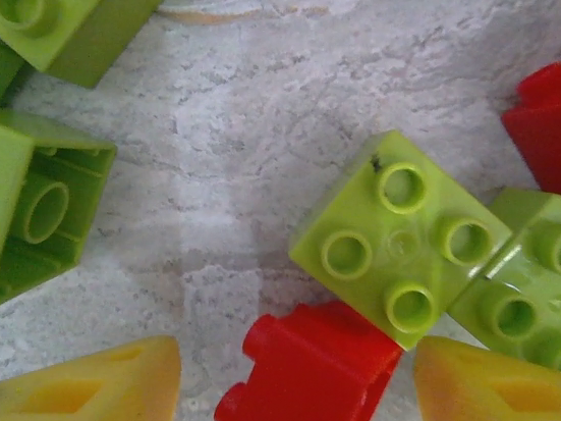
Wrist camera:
What's the distance from my viewpoint to the spot at pixel (353,144) (cm)? No need to be exact.
Answer:
9 cm.
The lime lego at (398,232) — depth (cm)? No need to be exact.
Answer:
7 cm.
What's the 3D distance the red lego at (312,381) to the spot at pixel (146,215) (cm)? No need to be exact.
Answer:
5 cm.
Less than 3 cm between the lens and the red lego at (312,381)?
Answer:
No.
how far the spot at pixel (504,83) from the lime lego at (398,232)
Measure in cm. No need to be exact.
Answer:
5 cm.
Tell me the distance from the viewpoint to the spot at pixel (144,44). Measure in cm. No need to be exact.
Answer:
9 cm.
Distance of the spot at pixel (472,121) from camera < 3.8 cm?
Answer:
No.
Is the spot at pixel (504,83) at less than 4 cm from the camera?
Answer:
No.
